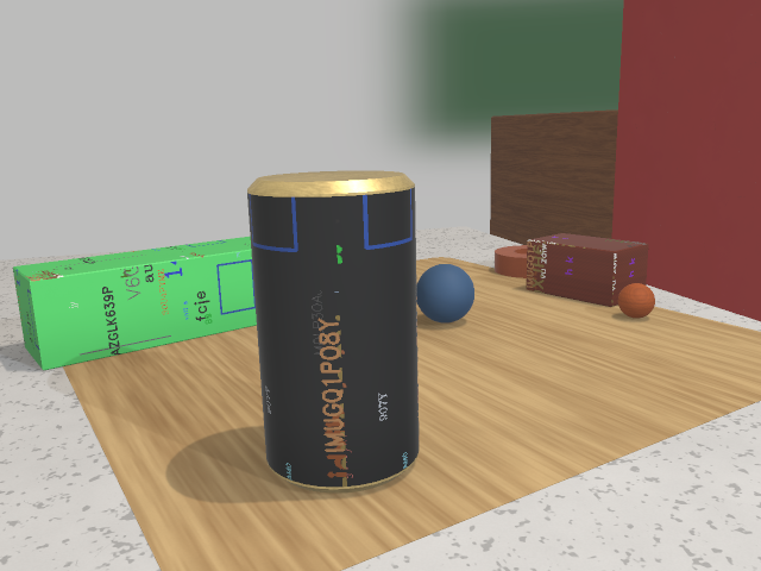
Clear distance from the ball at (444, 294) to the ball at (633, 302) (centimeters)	10.4 cm
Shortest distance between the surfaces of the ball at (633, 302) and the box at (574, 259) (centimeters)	1.7 cm
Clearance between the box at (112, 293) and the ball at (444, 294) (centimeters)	7.8 cm
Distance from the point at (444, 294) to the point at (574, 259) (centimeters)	13.3 cm
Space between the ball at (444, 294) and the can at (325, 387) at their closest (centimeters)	16.1 cm
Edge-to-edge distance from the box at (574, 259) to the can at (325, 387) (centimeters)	27.0 cm
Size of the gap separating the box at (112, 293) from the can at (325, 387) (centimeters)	17.9 cm
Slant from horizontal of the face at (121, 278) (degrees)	90 degrees
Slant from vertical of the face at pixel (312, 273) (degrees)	0 degrees
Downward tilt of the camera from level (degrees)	13 degrees
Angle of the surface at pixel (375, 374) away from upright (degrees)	0 degrees
